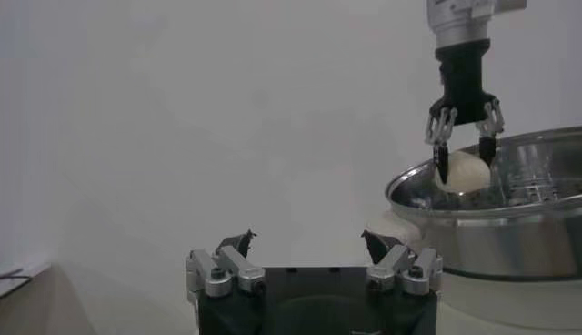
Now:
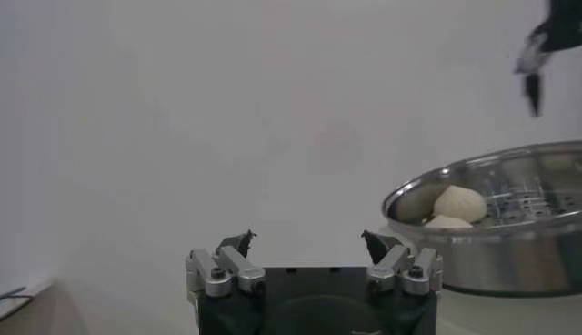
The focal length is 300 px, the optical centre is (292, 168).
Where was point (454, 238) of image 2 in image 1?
[459, 222]
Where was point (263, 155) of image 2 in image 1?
[264, 139]
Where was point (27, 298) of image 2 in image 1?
[26, 278]
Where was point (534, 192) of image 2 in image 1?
[542, 179]
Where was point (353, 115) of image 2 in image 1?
[356, 100]
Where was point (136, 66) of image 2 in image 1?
[136, 46]
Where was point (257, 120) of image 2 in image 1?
[259, 103]
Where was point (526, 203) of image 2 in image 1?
[533, 190]
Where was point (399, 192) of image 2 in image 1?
[403, 177]
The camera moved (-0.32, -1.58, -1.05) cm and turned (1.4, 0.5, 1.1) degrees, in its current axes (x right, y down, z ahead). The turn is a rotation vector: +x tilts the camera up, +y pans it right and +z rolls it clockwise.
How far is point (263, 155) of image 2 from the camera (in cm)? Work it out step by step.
In image 1: (264, 139)
Lens distortion: small
With the camera's turn undone = (264, 139) rotated by (-1.4, -0.5, -1.1) degrees = (261, 147)
Parallax in y = 147 − 155 = -8 px, too small to triangulate
Estimated depth ≈ 65.1 cm
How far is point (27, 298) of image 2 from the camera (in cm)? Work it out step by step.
In image 1: (26, 278)
Lens distortion: small
With the camera's turn undone = (26, 278) rotated by (-1.4, -0.5, -1.1) degrees = (21, 293)
Parallax in x = 21 − 27 = -6 px, too small to triangulate
Estimated depth ≈ 54.8 cm
